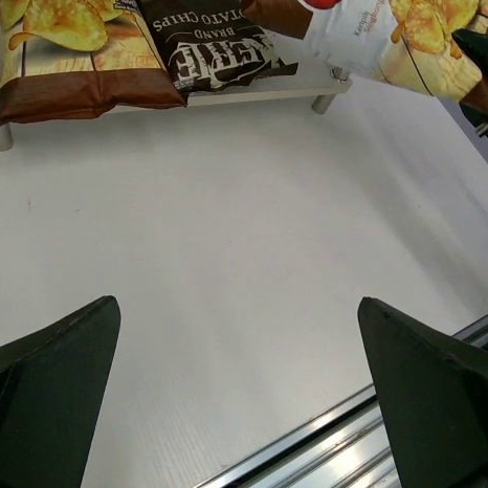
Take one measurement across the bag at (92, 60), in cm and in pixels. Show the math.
True size ≈ 14.0 cm
Edge pixels: (3, 62), (159, 59)
Size in pixels = √((159 − 3)² + (62 − 59)²) = 156 px
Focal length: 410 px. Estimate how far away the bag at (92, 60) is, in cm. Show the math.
Distance from the camera = focal length × true size ÷ size in pixels = 410 × 14.0 ÷ 156 = 36.8 cm
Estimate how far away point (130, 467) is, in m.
0.343
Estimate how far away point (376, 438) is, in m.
0.431
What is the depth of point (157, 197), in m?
0.477
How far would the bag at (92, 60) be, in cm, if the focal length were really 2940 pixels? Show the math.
Distance from the camera = focal length × true size ÷ size in pixels = 2940 × 14.0 ÷ 156 = 263.8 cm
